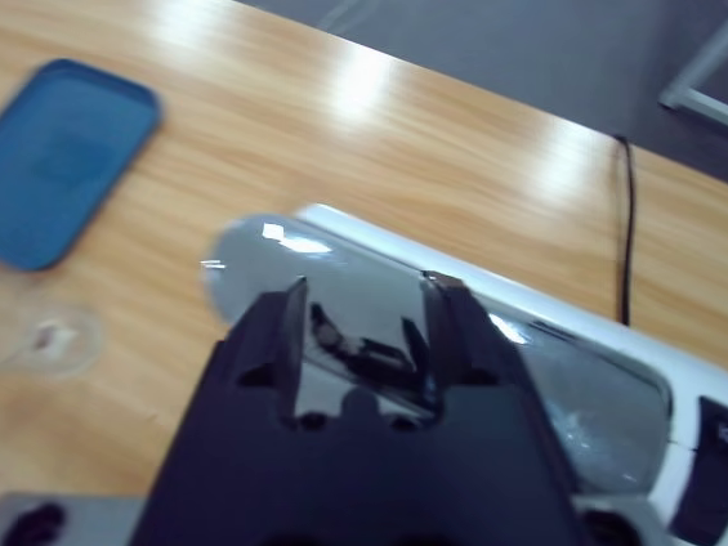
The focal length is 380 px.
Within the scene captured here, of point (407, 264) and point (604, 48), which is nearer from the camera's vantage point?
point (407, 264)

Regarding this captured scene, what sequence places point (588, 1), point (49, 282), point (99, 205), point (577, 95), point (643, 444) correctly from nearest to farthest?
point (643, 444), point (49, 282), point (99, 205), point (577, 95), point (588, 1)

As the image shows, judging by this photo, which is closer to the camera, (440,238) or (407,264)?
(407,264)

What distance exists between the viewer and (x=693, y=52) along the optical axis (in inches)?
62.63

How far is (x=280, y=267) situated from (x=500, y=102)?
0.415m

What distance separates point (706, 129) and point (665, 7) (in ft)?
2.160

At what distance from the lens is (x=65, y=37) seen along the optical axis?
0.465m

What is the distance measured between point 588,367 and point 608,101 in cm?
170.9

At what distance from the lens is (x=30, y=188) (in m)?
0.390

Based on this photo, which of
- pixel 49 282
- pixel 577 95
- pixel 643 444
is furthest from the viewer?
pixel 577 95

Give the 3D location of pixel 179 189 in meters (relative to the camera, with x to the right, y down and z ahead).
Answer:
(-0.191, -0.086, 0.400)

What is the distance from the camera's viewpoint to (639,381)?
0.434ft

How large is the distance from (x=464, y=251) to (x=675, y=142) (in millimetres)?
1522

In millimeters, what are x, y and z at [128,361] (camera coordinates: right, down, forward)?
(-213, 80, 339)

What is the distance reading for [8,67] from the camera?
447 millimetres

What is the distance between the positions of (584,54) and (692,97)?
0.416 m

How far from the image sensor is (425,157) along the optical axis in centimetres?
42.5

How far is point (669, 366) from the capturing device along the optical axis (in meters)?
0.139

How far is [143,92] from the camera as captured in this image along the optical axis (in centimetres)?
42.8

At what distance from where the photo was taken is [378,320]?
132 mm

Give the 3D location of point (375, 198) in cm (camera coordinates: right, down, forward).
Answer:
(1.2, -7.7, 40.5)

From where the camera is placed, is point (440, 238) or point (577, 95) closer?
point (440, 238)

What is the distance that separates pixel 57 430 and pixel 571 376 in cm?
39.6
